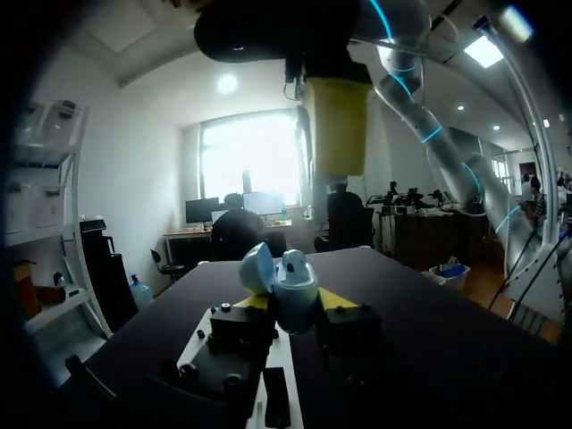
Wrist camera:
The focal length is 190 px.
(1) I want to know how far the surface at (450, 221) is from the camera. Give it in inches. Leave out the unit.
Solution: 51.1
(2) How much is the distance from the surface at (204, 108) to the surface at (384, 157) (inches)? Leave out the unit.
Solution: 114.8
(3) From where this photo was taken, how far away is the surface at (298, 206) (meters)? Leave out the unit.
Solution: 2.598
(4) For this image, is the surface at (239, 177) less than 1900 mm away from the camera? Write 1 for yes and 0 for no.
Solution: 0
